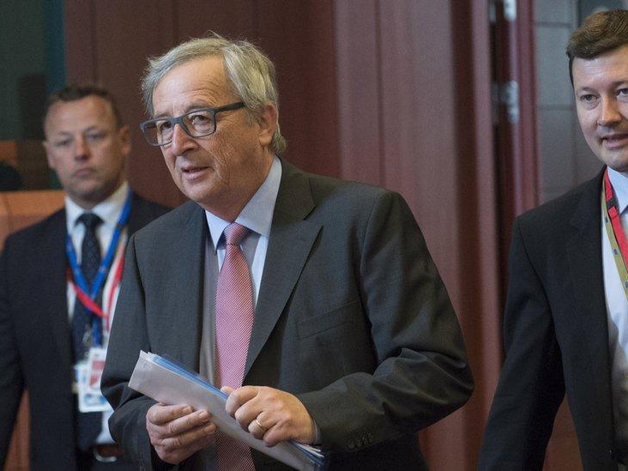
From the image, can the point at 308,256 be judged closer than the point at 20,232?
Yes

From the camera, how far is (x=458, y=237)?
27.7 feet

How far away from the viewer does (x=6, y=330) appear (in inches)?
298

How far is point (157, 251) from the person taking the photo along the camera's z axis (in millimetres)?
5049

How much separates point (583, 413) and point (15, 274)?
10.9ft

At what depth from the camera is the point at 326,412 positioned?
13.8 ft

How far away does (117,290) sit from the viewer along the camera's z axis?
7402 millimetres

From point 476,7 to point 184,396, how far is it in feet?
13.9

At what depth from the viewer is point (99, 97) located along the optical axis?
818 centimetres

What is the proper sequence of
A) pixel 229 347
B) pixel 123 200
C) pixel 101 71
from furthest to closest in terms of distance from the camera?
1. pixel 101 71
2. pixel 123 200
3. pixel 229 347

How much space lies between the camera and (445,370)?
177 inches

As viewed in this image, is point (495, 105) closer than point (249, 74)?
No

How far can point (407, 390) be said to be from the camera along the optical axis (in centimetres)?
433

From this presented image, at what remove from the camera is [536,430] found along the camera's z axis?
505 centimetres

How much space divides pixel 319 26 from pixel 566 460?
2491 mm

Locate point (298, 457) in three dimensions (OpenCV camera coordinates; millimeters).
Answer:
(-29, 424, 4310)

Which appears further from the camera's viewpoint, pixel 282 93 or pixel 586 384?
pixel 282 93

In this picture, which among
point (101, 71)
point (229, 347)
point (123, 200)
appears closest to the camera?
point (229, 347)

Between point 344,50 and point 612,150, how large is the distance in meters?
4.53

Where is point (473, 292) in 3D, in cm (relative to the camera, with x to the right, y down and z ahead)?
(60, 21, 846)

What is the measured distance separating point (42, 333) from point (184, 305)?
272 centimetres

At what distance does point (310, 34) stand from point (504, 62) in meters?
1.60

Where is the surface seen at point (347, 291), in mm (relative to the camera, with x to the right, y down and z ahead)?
(69, 113, 4574)
